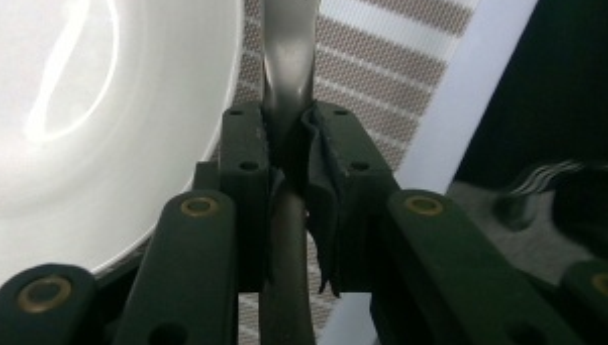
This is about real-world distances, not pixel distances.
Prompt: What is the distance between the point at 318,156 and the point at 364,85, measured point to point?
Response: 9.8 cm

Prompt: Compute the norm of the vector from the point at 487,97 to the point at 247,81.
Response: 10.0 cm

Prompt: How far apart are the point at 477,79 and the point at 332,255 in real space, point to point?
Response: 13.3 cm

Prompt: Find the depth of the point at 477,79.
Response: 18.7 cm

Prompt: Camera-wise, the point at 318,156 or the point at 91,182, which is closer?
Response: the point at 318,156

